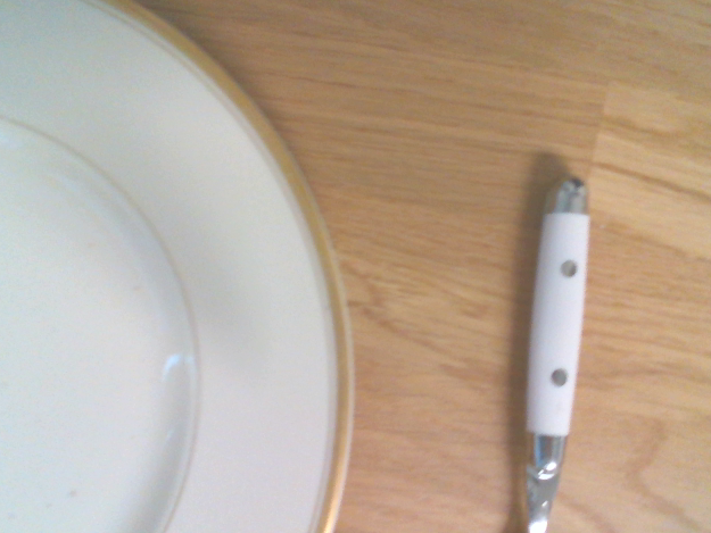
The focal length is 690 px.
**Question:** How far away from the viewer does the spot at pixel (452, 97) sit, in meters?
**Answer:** 0.211 meters

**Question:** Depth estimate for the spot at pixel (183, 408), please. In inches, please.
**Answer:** 8.1 inches

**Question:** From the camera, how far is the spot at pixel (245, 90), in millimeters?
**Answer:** 209 millimeters

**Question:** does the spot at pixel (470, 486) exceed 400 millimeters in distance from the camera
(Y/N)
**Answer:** N

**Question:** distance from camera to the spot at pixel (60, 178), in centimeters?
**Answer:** 20.4 centimeters

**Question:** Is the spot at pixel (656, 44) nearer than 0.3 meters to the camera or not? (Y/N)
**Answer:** Y

